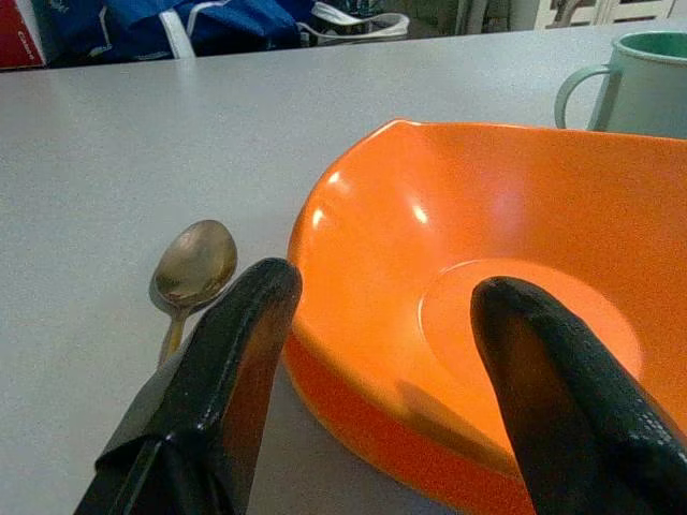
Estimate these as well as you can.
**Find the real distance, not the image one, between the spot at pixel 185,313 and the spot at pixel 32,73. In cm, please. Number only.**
55.3

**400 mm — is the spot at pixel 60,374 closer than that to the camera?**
Yes

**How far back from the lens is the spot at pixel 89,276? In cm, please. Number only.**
22.9

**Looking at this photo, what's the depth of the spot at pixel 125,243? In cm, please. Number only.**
25.2

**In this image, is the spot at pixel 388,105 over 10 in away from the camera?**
Yes

